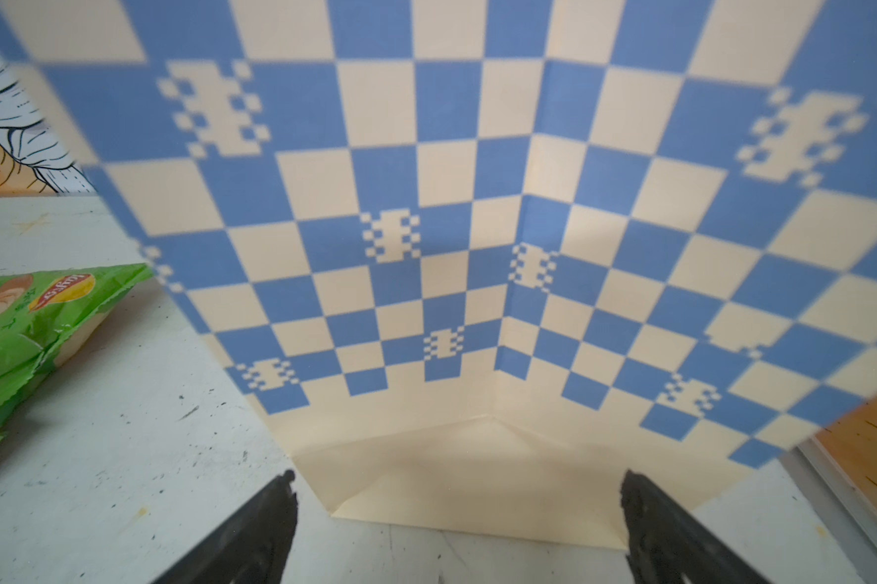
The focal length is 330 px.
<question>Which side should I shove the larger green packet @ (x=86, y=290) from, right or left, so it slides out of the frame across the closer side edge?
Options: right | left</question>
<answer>right</answer>
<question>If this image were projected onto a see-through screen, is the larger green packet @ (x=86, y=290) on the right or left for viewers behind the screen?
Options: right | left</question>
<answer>right</answer>
